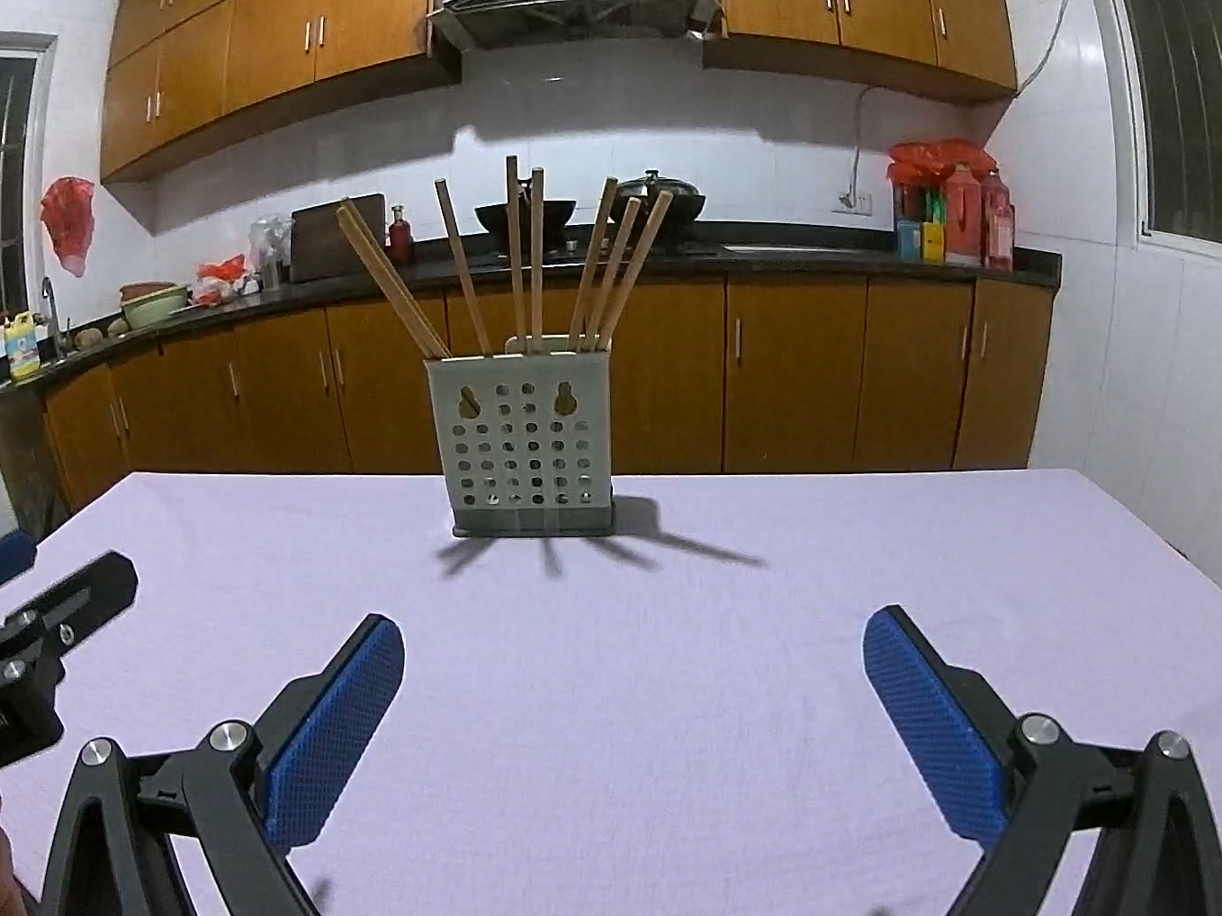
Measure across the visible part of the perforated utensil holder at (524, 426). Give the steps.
True size ≈ 12.9 cm
Edge pixels: (439, 438), (609, 433)
Size in the image = √((609 - 439)² + (438 - 433)²) = 170 px
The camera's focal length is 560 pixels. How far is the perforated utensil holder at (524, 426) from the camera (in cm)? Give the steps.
Distance from the camera = focal length × true size / size in the image = 560 × 12.9 / 170 = 42.5 cm
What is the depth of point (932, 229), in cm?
167.4
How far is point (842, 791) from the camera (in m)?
0.21
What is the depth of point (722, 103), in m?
1.72
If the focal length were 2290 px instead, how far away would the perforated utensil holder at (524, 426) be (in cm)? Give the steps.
Distance from the camera = focal length × true size / size in the image = 2290 × 12.9 / 170 = 173.8 cm
